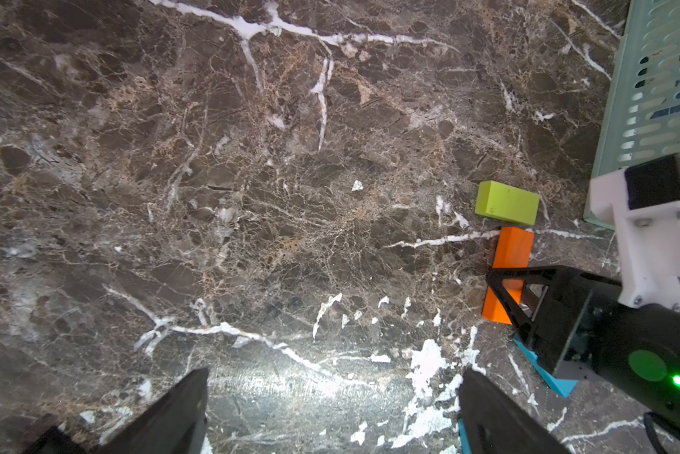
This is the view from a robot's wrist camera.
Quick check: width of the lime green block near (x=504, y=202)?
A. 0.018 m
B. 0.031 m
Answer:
B. 0.031 m
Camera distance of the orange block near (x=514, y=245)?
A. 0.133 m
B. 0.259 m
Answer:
B. 0.259 m
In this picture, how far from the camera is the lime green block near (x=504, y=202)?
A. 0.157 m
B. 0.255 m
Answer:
B. 0.255 m
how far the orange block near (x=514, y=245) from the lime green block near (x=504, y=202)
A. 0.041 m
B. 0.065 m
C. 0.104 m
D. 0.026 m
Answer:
A. 0.041 m
